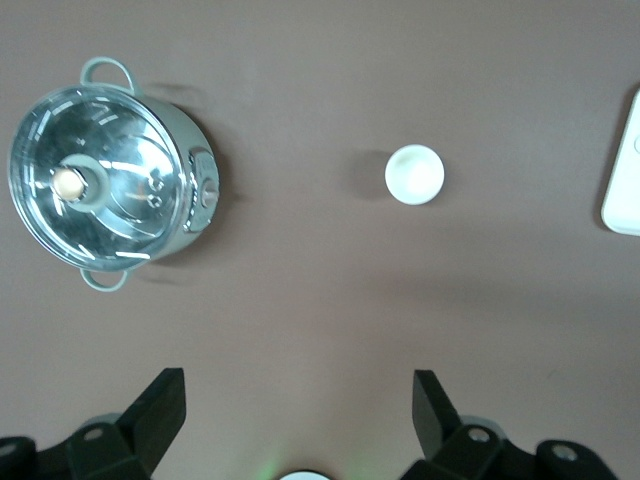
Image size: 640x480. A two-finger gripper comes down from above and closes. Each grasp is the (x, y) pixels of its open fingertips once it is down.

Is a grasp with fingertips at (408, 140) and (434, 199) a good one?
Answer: Yes

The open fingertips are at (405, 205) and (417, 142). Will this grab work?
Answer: Yes

